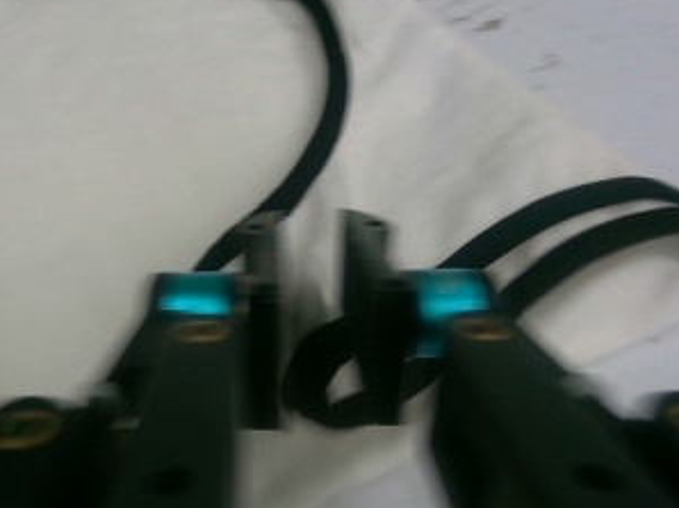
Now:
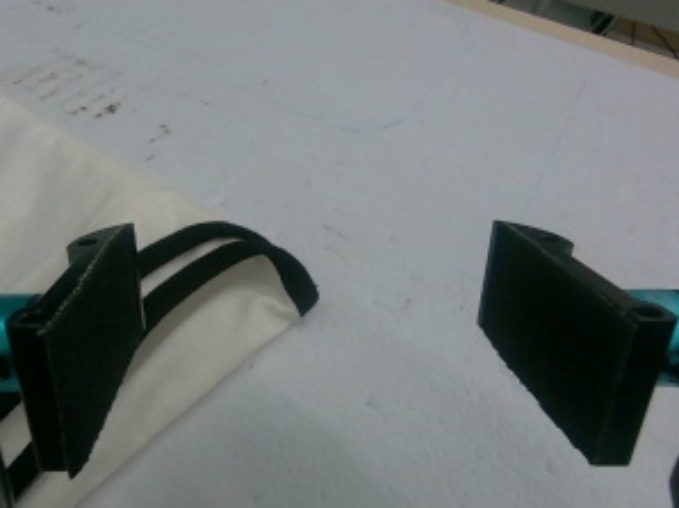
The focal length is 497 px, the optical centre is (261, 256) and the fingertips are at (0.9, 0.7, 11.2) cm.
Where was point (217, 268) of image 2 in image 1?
[653, 231]
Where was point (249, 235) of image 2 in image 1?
out of view
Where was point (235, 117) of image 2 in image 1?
[635, 62]
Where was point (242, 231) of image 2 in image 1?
out of view
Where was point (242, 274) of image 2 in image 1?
[674, 245]
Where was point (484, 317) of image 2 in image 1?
out of view
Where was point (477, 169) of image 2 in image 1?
out of view
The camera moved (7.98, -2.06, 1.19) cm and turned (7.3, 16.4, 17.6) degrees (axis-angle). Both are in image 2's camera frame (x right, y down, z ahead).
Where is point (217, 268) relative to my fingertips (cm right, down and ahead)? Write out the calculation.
Match in image 1: (653, 231)
Lens distortion: small
With the camera's turn undone = (653, 231) rotated by (-7.3, -16.4, -17.6) degrees = (448, 214)
Parallax in x = 448 - 217 = 231 px
Pixels from centre = 448 - 261 = 187 px
Depth = (focal length * move right - pixels from centre * move ahead) / parallax = (497 * 7.98 - 187 * 1.19) / 231 = (3966.06 - 222.53) / 231 = 3743.53 / 231 = 16.2 cm
Right of the camera = (x - centre x) * depth / focal length = (217 - 261) * 16.2 / 497 = -1.4 cm
Down from the camera = (y - centre y) * depth / focal length = (268 - 256) * 16.2 / 497 = 0.4 cm
Offset = (right, down, depth) - fingertips = (-1.4, 0.4, 16.2) - (0.9, 0.7, 11.2) = (-2.3, -0.3, 5.0) cm
Between the fingers? no
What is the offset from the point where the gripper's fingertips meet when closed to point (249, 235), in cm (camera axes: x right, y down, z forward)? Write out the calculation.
Match in image 1: out of view, so can't triangulate
Depth by eye ~ 17.5 cm
Right of the camera = (x - centre x) * depth / focal length = (249 - 261) * 17.5 / 497 = -0.4 cm
Down from the camera = (y - centre y) * depth / focal length = (235 - 256) * 17.5 / 497 = -0.7 cm
Offset = (right, down, depth) - fingertips = (-0.4, -0.7, 17.5) - (0.9, 0.7, 11.2) = (-1.3, -1.4, 6.3) cm
Between the fingers? no
